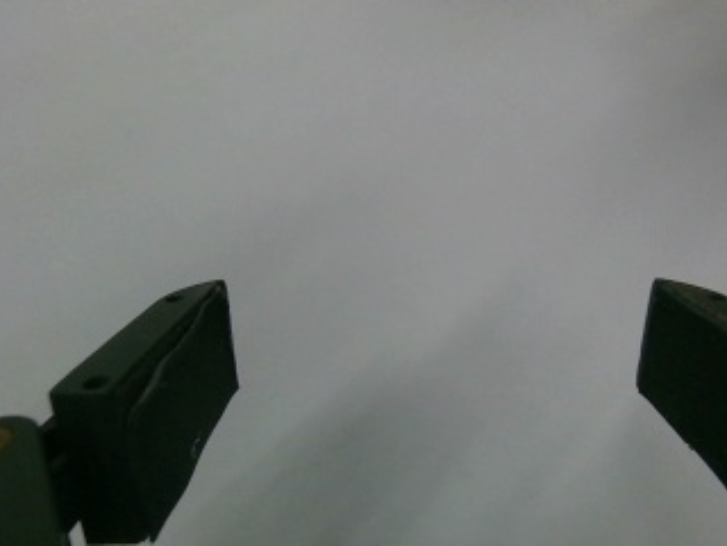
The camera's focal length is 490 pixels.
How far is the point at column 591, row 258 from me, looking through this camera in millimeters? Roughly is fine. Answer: 169 millimetres
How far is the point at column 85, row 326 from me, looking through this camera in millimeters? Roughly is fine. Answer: 156 millimetres
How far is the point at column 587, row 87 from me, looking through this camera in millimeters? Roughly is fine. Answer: 221 millimetres
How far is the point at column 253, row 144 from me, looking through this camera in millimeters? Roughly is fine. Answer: 199 millimetres
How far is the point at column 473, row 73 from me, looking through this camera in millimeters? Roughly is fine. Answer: 226 millimetres
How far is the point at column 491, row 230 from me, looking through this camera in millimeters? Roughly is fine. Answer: 176 millimetres
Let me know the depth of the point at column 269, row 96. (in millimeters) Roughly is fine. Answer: 215 millimetres
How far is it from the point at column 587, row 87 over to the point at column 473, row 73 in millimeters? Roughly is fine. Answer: 52 millimetres
